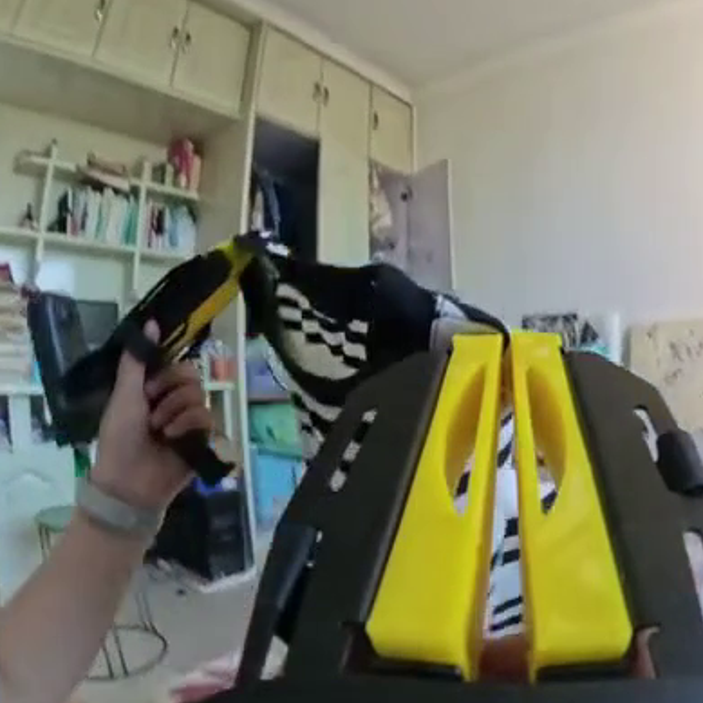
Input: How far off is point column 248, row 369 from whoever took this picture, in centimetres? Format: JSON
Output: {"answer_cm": 231}
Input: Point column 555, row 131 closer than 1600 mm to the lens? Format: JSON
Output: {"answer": false}
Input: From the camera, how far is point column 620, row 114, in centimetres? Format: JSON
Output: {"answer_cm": 212}
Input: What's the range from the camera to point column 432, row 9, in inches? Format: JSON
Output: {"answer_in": 92}
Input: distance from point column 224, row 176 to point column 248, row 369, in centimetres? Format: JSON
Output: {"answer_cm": 93}
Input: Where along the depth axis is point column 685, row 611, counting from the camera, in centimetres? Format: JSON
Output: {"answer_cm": 5}
